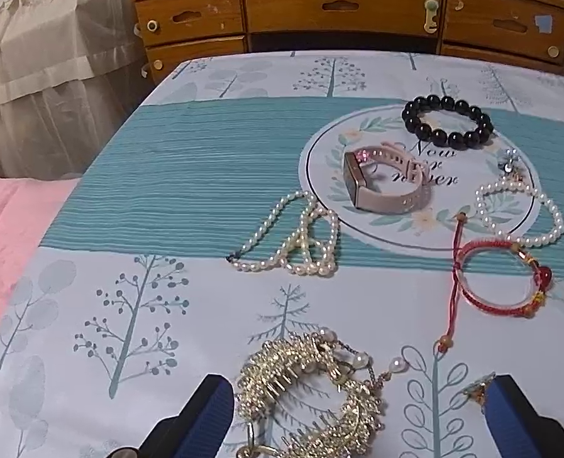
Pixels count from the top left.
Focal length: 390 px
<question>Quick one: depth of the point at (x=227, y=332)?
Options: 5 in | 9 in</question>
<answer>9 in</answer>
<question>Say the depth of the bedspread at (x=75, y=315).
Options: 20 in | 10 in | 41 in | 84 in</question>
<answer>10 in</answer>
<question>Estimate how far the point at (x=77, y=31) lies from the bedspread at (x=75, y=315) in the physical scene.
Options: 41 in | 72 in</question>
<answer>41 in</answer>
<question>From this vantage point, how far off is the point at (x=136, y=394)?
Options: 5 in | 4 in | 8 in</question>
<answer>8 in</answer>
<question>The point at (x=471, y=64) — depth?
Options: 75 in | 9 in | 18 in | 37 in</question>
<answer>18 in</answer>
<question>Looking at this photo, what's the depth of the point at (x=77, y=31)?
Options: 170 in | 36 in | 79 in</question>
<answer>36 in</answer>
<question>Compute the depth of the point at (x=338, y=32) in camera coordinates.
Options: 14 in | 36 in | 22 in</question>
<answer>36 in</answer>
